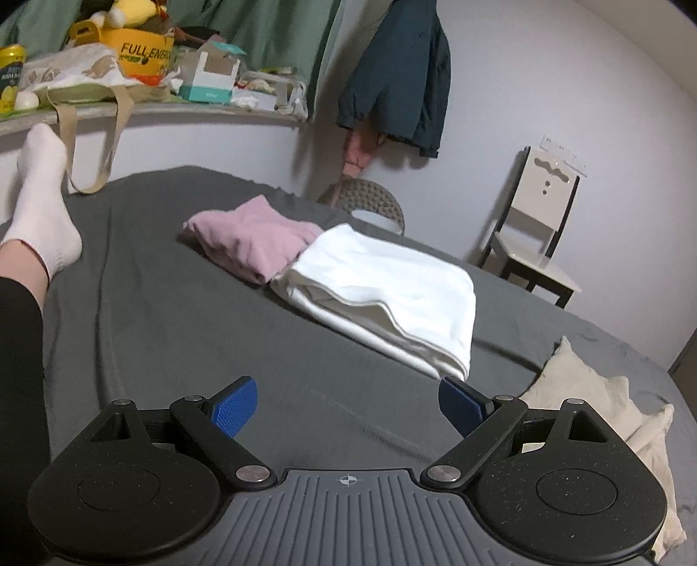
**Verify: the grey bedsheet at (174, 327) has smaller depth from the camera than the folded white garment at (387, 296). True or false?**
true

**Verify: the surface at (286, 442) has smaller depth from the camera than the chair at (536, 230). True or false?**
true

**Verify: the surface at (368, 254) has smaller depth from the camera than the surface at (181, 360). True or false?**
false

**Verify: the surface at (76, 344) has smaller depth from the camera than the surface at (514, 50). True or false?**
true

**The folded white garment at (387, 296) from the surface at (76, 344), distance? Use centimetres. No need to be exact.**
29cm

